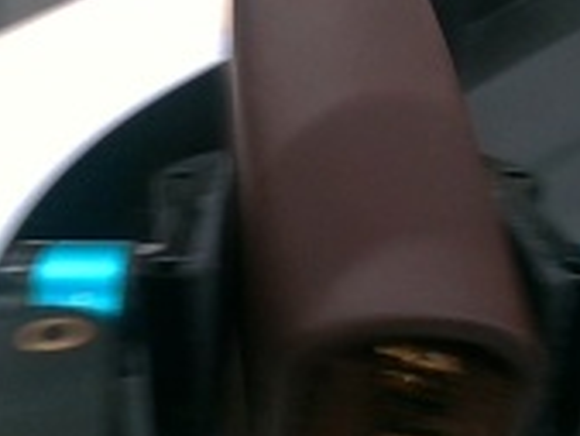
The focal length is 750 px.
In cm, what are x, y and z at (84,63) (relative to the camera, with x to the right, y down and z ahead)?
(-6.4, -4.8, 22.9)

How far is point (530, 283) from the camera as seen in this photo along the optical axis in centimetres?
8.5

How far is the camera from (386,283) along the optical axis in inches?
2.96

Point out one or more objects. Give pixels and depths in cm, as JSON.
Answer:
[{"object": "brown leather wallet", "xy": [358, 183], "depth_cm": 8.4}]

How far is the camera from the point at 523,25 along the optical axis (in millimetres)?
217

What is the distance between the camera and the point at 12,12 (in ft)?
4.303

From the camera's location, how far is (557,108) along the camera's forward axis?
199 millimetres

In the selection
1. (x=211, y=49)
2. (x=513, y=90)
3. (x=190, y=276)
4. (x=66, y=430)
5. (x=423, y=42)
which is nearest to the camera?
(x=66, y=430)

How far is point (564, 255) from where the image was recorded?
0.086m

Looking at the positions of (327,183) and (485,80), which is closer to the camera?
(327,183)

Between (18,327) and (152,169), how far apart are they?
9.5 cm

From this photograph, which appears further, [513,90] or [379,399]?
[513,90]

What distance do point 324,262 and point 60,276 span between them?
0.107 ft

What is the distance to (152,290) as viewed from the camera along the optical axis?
85mm

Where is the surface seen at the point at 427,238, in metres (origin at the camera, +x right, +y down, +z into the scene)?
(0.015, 0.002, 0.079)

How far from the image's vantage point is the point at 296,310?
76mm

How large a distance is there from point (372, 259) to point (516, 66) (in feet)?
0.496

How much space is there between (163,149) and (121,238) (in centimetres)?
2.3
